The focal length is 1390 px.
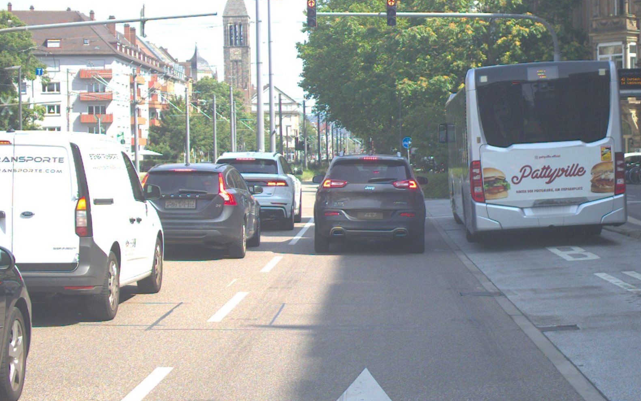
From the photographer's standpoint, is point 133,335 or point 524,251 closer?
point 133,335

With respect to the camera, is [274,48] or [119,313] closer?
[119,313]

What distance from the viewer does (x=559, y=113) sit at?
22290mm

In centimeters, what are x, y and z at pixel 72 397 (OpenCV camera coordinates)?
(-161, 127, 913)

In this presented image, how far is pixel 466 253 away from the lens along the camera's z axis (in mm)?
22734

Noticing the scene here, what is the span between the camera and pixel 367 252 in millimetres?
22956

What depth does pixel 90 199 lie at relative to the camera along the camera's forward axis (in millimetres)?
12786

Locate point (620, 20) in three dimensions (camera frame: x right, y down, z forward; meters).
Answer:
(16.51, -9.82, 76.21)

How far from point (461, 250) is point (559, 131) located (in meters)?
2.74

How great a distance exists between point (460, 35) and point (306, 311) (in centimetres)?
6446

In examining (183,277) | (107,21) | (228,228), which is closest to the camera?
(183,277)

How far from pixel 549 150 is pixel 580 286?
6.09 m

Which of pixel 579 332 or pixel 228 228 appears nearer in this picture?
pixel 579 332

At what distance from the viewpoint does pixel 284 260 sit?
21.2 metres

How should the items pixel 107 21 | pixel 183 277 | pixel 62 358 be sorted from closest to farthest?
pixel 62 358, pixel 183 277, pixel 107 21

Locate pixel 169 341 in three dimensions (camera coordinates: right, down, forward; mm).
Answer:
(-1285, 1186, 11889)

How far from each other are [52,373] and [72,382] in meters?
0.53

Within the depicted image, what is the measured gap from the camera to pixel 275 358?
10.9 meters

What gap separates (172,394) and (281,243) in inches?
633

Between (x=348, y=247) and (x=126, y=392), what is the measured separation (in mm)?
13255

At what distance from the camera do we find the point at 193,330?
12623 millimetres

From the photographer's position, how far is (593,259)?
20.2 metres

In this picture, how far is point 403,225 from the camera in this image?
22.2 metres
